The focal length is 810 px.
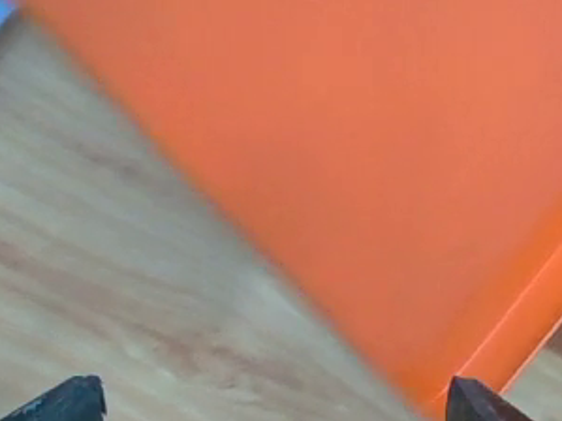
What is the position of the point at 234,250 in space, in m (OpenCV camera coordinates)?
(-0.026, 0.023, 0.453)

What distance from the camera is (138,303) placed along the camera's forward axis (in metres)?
0.42

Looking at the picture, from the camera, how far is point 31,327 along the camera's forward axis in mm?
394

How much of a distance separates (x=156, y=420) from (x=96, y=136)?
6.16 inches

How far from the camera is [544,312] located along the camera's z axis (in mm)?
238

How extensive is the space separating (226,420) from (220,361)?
0.102 ft

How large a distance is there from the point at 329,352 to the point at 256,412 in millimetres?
58

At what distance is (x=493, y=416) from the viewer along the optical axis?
118mm

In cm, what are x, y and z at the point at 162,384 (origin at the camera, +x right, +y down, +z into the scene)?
(-6.0, 8.9, 40.9)

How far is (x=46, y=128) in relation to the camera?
0.44 meters

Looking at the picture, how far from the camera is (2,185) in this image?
415 mm

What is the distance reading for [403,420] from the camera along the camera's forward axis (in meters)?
0.46

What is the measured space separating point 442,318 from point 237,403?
212mm

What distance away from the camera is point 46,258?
410 millimetres

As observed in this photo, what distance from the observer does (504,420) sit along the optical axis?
116 millimetres

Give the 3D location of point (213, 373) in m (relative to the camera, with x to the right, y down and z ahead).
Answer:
(-0.035, 0.086, 0.422)
